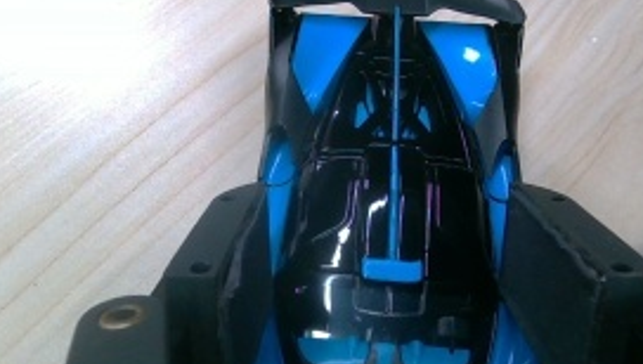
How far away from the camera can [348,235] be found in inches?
3.49

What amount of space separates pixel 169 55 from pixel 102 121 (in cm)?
3.2

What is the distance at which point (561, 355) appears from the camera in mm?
72

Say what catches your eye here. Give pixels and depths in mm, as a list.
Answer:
- blue toy car (386, 263): 85 mm

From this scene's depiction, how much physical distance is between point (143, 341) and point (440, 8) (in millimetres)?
107

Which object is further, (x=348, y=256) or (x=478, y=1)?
(x=478, y=1)

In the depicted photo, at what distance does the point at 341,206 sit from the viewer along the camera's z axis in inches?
3.60

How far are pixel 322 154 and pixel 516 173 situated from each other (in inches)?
1.62

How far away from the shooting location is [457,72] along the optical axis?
0.119 m

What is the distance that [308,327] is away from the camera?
0.281 ft

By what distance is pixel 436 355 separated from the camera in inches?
3.74

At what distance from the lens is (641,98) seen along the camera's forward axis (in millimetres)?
165

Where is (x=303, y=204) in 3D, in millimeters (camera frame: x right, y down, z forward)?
(-3, 4, 95)

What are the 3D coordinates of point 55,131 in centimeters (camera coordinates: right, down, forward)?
(-8.0, -1.5, 15.8)

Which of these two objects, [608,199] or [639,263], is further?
[608,199]

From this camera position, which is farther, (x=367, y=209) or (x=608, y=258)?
(x=367, y=209)

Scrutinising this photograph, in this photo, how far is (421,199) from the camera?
90 mm
